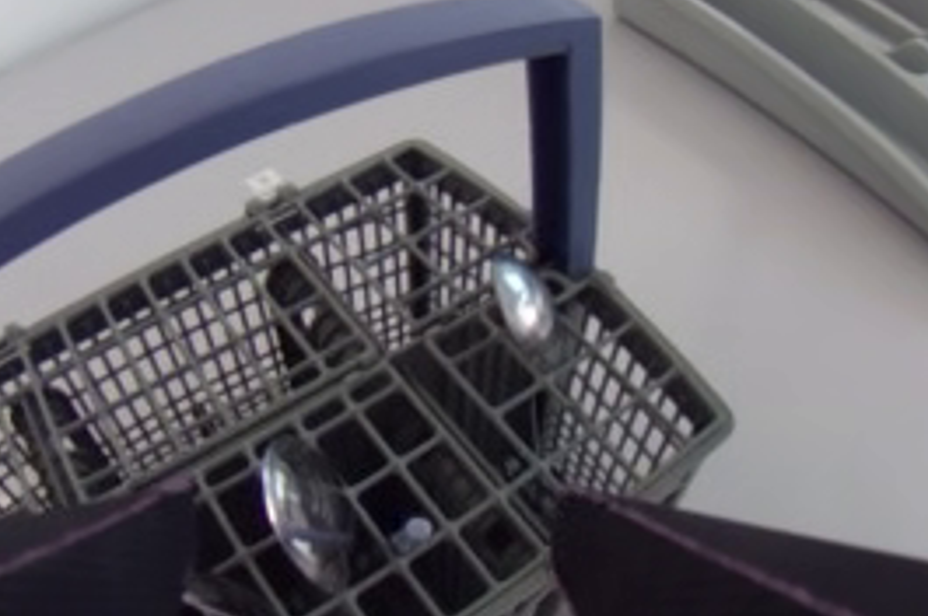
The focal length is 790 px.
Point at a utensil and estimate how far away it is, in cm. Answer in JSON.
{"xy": [309, 509], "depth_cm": 17.3}
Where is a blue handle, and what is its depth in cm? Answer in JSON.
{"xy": [355, 61], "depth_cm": 13.8}
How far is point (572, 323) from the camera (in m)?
0.226
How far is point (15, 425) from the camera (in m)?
0.218
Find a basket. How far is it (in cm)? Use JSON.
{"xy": [309, 327], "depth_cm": 23.6}
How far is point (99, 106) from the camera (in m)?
0.515
